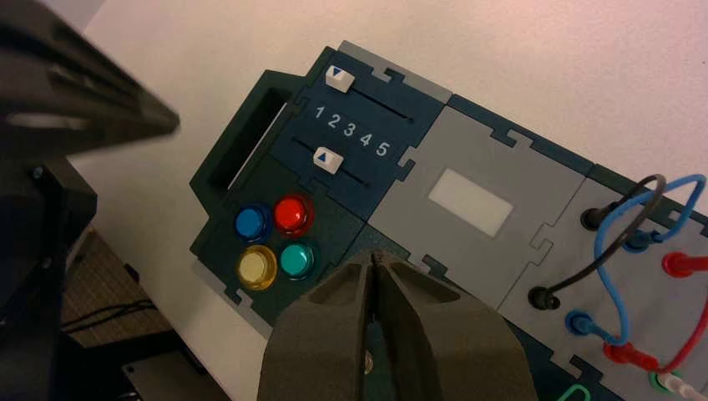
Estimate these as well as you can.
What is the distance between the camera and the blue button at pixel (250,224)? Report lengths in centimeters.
Approximately 26.1 cm
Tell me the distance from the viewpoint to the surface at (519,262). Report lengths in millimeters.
Approximately 213 mm
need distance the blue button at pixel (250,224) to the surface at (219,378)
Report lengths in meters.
Approximately 0.186 m
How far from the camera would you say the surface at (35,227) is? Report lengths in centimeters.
Approximately 28.1 cm
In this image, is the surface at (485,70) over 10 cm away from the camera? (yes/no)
Yes
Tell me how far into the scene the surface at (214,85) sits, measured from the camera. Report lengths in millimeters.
Approximately 422 mm
